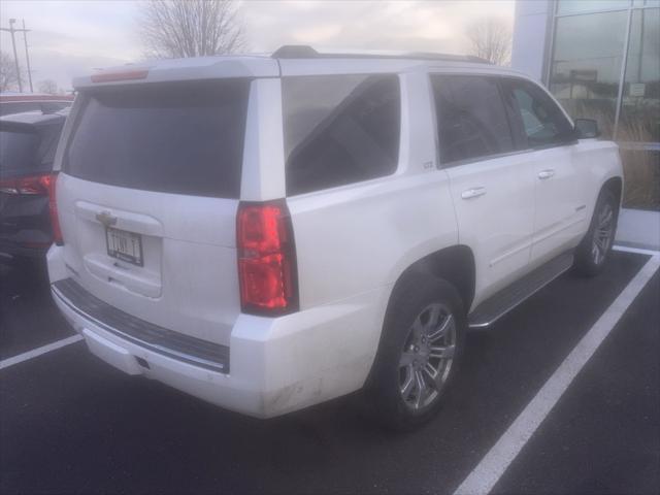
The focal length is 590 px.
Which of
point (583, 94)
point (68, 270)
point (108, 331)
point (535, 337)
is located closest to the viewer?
point (108, 331)

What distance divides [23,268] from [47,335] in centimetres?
82

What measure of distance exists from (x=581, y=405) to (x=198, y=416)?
2.16 metres

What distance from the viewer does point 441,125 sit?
3.16 meters

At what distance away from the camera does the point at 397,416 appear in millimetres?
2932

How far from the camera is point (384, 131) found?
279 cm

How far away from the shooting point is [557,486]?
8.84 ft

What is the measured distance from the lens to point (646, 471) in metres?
2.77

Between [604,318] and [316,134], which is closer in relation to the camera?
[316,134]

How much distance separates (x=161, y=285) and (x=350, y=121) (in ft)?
3.59

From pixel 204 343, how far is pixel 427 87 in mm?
1707

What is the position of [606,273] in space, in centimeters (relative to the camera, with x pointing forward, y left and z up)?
(562, -262, -25)

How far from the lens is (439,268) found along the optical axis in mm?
3209

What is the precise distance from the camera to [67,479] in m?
2.81

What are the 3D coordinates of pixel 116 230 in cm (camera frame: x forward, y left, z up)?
(274, 99, 8)

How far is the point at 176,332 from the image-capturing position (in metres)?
2.58

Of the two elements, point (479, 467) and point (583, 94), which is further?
point (583, 94)

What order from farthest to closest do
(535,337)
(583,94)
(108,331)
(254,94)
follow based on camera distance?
(583,94) → (535,337) → (108,331) → (254,94)

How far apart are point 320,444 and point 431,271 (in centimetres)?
108

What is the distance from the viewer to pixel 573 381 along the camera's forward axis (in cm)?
362

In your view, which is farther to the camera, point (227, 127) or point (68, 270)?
point (68, 270)

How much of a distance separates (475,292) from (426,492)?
120 cm

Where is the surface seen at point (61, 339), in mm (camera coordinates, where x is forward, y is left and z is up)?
(4367, 1979, -680)
